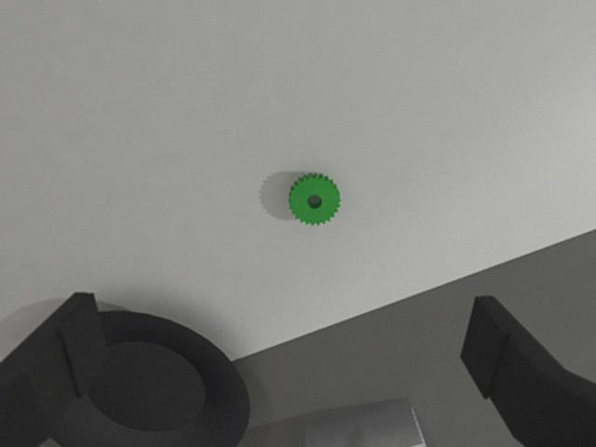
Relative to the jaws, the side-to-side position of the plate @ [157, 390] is 9.2 cm to the left.
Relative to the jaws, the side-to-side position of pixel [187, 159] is 5.4 cm to the left.
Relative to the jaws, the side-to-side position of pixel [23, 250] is 15.9 cm to the left.
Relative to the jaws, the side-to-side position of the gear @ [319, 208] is 1.7 cm to the right.
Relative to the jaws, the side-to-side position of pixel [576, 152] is 15.2 cm to the right.
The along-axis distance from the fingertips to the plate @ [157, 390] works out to 11.3 cm.
